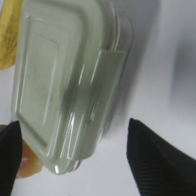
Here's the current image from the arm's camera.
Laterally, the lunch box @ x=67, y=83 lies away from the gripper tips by 4 mm to the left.
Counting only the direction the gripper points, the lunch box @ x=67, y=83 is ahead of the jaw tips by 30 mm.
